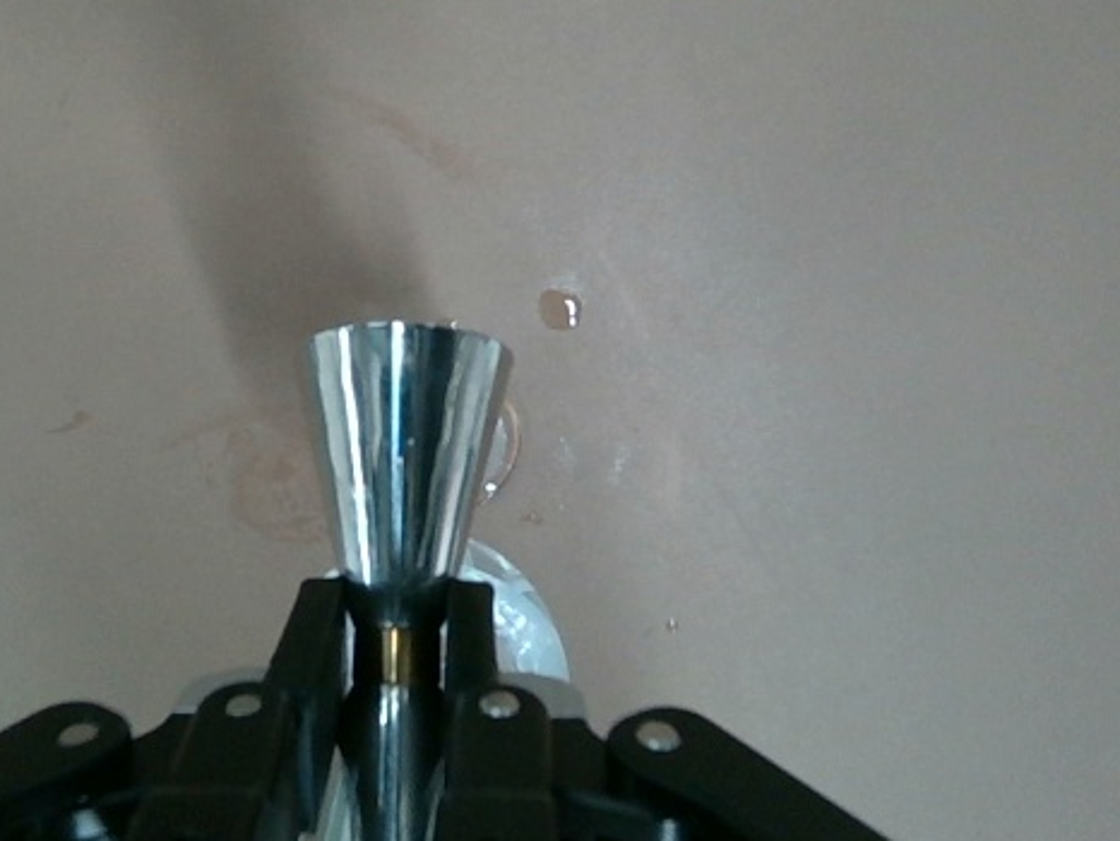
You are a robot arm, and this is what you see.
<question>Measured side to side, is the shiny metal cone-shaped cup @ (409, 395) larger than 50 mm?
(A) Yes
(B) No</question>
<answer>B</answer>
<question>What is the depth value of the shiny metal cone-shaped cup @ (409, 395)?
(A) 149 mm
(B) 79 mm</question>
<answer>A</answer>
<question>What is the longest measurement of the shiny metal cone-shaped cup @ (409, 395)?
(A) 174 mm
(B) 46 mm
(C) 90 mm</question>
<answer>B</answer>
